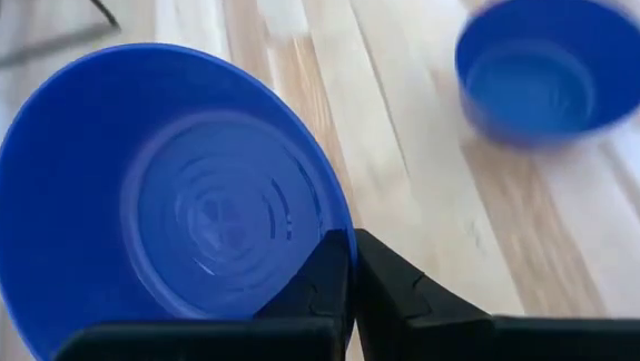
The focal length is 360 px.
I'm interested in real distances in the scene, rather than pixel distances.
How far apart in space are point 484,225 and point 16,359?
379 mm

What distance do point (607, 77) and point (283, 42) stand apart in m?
0.267

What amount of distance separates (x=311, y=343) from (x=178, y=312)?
5.31 inches

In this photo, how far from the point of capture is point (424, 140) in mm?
290

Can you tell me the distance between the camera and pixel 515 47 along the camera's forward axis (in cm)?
29.5

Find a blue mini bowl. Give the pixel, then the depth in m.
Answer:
(170, 204), 0.151 m

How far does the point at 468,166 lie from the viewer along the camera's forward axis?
0.906 ft

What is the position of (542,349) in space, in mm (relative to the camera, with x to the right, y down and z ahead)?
(22, 17, 36)

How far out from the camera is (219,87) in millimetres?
123

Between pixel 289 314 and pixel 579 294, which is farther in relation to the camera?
pixel 579 294

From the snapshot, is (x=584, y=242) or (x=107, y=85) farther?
(x=584, y=242)

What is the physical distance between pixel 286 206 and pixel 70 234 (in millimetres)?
85

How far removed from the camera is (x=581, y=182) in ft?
0.843

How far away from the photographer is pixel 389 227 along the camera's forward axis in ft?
0.884

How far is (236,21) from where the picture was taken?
0.373m

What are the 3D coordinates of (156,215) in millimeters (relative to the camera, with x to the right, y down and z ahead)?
(-70, 15, 152)

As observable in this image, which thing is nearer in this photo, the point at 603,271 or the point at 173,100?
the point at 173,100

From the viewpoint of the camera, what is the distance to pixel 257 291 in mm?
147
